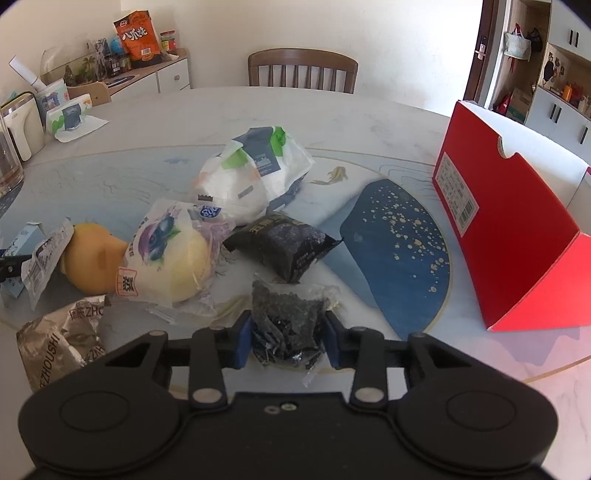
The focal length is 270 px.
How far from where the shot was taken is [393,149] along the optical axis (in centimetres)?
34.8

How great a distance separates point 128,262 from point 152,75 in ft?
3.046

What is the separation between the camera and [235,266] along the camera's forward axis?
0.664ft

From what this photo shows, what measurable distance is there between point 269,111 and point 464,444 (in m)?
0.477

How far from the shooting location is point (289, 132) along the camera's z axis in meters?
0.363

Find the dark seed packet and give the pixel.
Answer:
(288, 324)

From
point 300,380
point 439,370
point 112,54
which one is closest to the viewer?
point 439,370

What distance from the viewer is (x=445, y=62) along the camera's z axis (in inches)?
34.06

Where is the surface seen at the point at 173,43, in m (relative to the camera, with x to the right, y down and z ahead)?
(-0.501, -0.903, 0.850)

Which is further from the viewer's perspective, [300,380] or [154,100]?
[154,100]

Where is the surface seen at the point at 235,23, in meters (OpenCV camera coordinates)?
(-0.230, -0.969, 0.839)

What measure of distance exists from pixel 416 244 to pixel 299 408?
0.208 meters

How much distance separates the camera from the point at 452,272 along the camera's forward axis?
0.206 m

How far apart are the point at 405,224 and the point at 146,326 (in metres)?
0.233

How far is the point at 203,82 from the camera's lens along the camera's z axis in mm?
1054

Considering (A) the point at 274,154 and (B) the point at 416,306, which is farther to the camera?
(A) the point at 274,154

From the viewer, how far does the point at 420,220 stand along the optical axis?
248 millimetres

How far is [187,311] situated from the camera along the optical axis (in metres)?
0.166

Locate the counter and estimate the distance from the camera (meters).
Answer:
[369,121], 0.414 meters
